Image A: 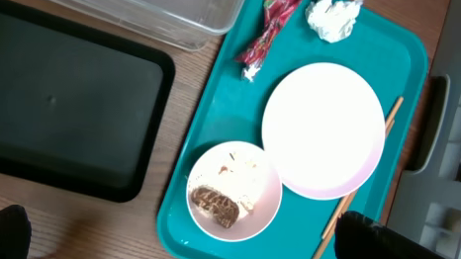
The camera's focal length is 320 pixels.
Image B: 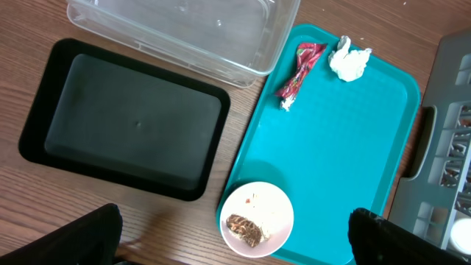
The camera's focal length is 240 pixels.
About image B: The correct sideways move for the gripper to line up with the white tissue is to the right.
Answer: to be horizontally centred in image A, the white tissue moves left.
